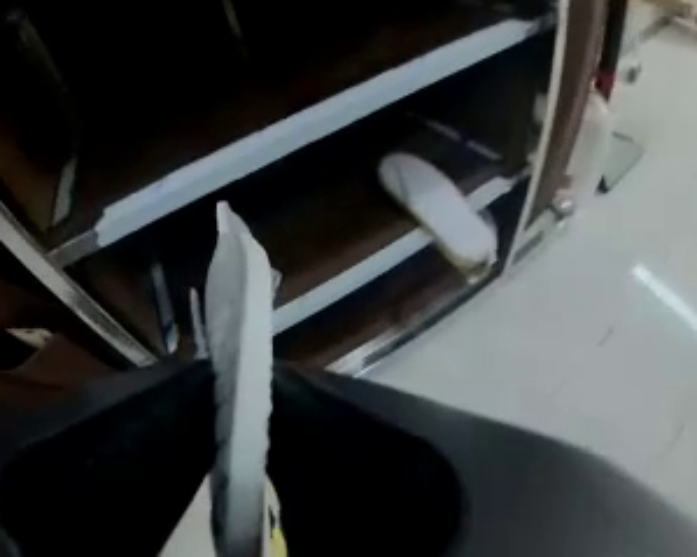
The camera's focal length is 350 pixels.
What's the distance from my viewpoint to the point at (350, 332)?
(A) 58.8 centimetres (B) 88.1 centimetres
B

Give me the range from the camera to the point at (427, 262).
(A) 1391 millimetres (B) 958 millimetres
B

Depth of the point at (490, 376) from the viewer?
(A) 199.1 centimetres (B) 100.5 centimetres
B

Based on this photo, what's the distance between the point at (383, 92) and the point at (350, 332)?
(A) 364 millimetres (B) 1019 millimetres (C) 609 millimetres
C

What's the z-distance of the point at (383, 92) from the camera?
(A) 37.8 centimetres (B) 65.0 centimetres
A

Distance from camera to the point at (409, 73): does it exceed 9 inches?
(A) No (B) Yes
B

